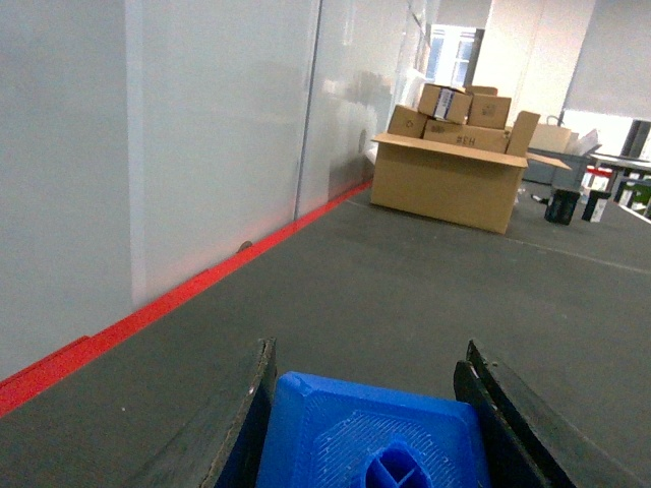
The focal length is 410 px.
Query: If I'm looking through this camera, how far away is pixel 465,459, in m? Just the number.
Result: 0.072
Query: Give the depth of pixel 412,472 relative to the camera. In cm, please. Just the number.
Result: 6.4
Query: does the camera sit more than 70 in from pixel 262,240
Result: No.
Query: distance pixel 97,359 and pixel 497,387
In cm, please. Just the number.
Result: 53.8
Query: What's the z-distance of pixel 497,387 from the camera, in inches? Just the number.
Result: 3.1
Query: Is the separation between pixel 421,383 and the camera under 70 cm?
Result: Yes.
